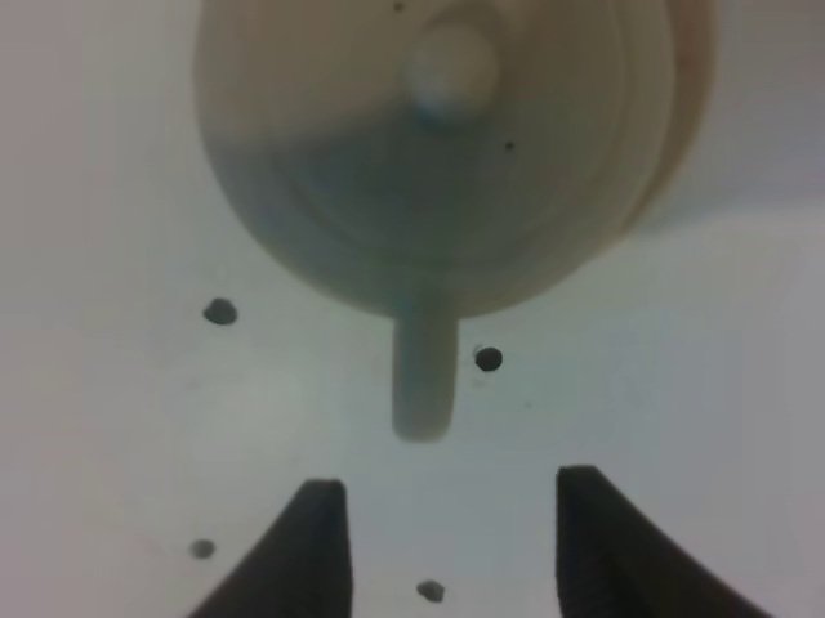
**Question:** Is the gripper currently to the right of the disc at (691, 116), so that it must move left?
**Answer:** no

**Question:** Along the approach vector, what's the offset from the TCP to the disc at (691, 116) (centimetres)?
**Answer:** 9.4

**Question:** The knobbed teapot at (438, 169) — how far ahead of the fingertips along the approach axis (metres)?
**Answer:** 0.091

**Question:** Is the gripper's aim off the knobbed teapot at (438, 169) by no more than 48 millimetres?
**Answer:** yes

